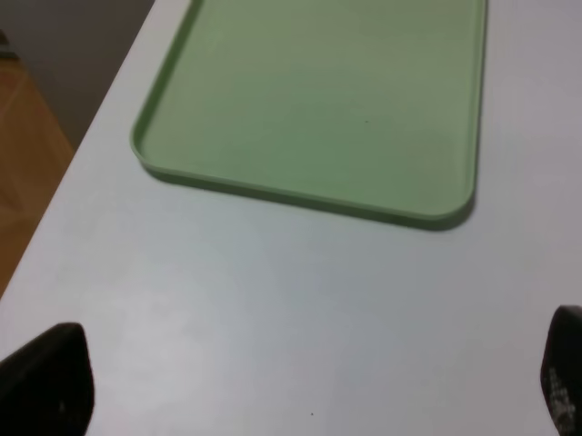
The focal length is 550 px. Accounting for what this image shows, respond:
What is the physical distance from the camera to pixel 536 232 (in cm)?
39.3

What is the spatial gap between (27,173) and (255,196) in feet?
3.60

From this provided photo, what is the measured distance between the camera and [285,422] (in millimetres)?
329

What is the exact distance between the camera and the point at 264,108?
0.46 meters

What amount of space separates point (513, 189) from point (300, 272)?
172 millimetres

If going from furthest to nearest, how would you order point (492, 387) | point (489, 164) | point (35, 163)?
point (35, 163) → point (489, 164) → point (492, 387)

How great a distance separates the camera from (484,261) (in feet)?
1.25

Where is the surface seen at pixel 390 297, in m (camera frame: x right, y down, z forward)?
(0.067, 0.055, 0.369)

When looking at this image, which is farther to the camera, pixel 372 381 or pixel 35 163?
pixel 35 163

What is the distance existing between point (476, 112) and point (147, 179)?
0.26 meters

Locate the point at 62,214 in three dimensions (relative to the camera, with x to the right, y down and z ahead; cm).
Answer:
(-16.7, 0.0, 40.8)

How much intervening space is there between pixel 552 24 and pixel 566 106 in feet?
0.33

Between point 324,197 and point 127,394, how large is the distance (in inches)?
7.24

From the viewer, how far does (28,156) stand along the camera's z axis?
135.4cm

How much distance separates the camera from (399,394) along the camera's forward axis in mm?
337

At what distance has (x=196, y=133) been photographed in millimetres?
443

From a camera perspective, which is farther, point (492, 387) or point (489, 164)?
point (489, 164)

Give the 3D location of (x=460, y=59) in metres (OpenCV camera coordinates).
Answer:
(0.147, -0.134, 0.480)

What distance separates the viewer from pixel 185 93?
1.526ft

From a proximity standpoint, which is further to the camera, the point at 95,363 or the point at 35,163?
the point at 35,163

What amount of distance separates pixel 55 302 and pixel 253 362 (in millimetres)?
140

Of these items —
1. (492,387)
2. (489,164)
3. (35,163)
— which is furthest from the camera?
(35,163)

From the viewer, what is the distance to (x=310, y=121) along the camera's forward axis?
1.466 ft
